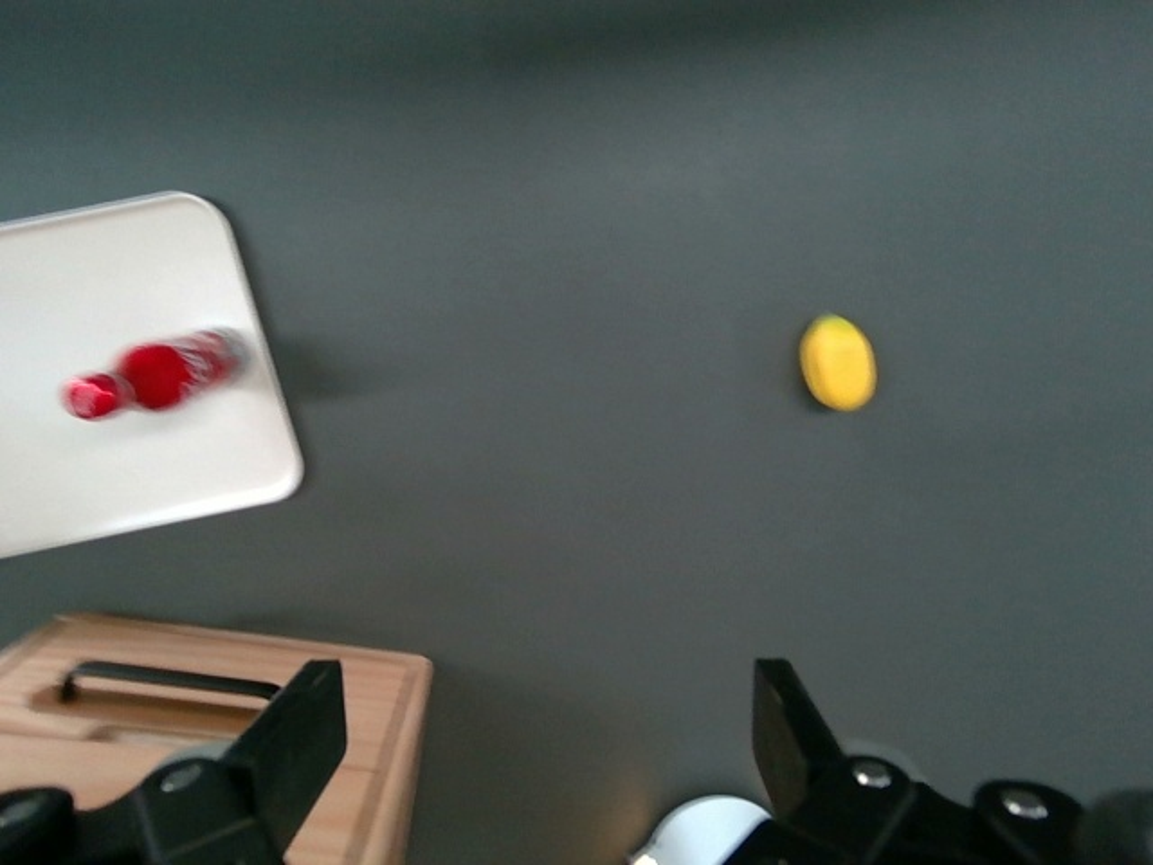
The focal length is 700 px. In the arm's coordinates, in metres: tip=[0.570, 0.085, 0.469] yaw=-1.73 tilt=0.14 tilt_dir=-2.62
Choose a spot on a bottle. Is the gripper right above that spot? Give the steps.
Bottle: pixel (154, 377)
Where the gripper would land: (529, 369)
Gap right in the picture ≈ -0.251 m
Gap up in the picture ≈ 0.024 m
Picture right, in the arm's axes = (cos(yaw), sin(yaw)) = (cos(-1.73), sin(-1.73)) = (-0.159, -0.987)
Picture up, in the arm's axes = (-sin(yaw), cos(yaw)) = (0.987, -0.159)
Move = gap right × picture right + gap up × picture up = -0.251 × (-0.159, -0.987) + 0.024 × (0.987, -0.159) = (0.064, 0.244) m
Target = tip + move = (0.570, 0.085) + (0.064, 0.244) = (0.634, 0.329) m
Length of the move = √(0.064² + 0.244²) = 0.252 m
Lined up (within 0.02 m)? 0.252 ≥ 0.02, so no
